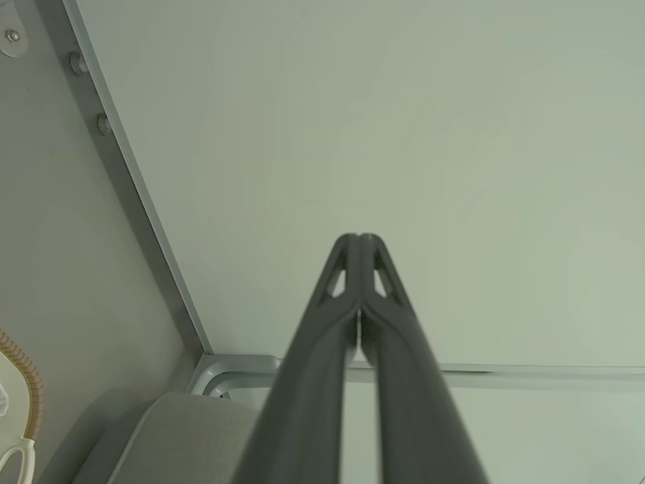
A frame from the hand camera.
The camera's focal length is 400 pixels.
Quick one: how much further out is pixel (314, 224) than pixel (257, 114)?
~9.5 cm

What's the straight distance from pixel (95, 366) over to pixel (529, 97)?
~78.1 cm

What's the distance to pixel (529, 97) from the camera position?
~48.2 cm

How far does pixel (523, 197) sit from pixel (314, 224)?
~33.0 cm

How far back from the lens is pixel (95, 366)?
~68.2 cm

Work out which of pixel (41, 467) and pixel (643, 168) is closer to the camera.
pixel (643, 168)

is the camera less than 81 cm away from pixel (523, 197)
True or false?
true

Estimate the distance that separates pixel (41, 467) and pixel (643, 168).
~93.5 cm

